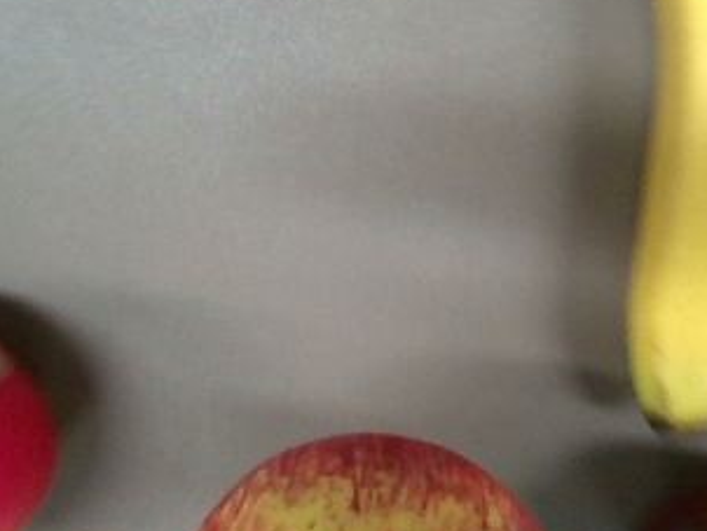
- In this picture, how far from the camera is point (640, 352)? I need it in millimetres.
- about 217 millimetres
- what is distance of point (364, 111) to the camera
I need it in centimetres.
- about 23.1 centimetres
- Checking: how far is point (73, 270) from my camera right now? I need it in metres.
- about 0.244 metres
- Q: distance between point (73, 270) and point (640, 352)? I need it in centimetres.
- about 14.7 centimetres
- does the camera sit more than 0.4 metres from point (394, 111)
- no
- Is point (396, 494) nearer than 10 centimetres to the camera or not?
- no
